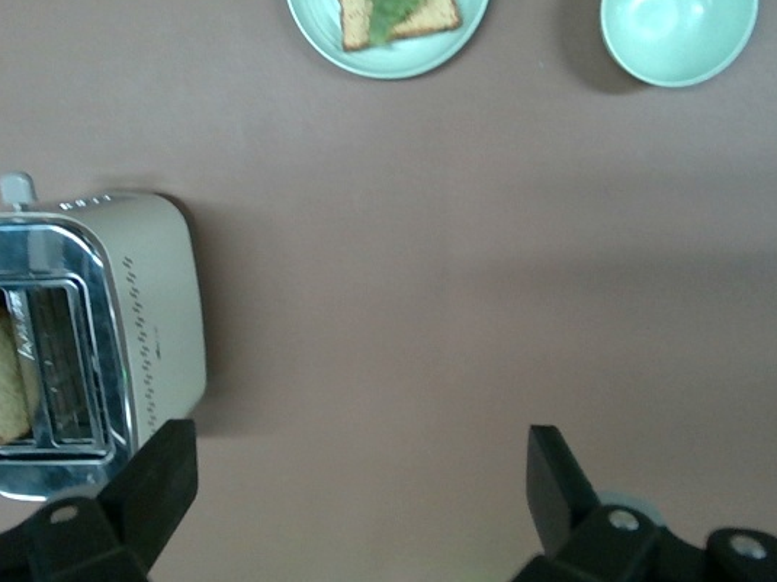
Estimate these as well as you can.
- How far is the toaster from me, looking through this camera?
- Depth: 441 millimeters.
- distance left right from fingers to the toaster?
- Maybe 231 millimeters left.
